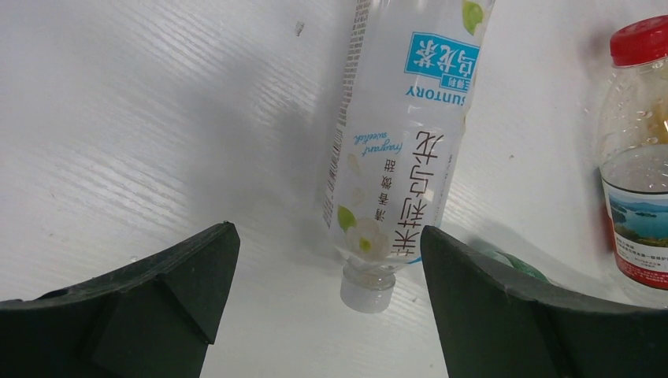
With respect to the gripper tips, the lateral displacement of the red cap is 18.0 centimetres to the right.
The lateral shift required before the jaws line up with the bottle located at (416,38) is 3.6 centimetres to the right.
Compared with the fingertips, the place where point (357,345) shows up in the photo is lower.
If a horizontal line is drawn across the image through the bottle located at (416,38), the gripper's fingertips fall below it.
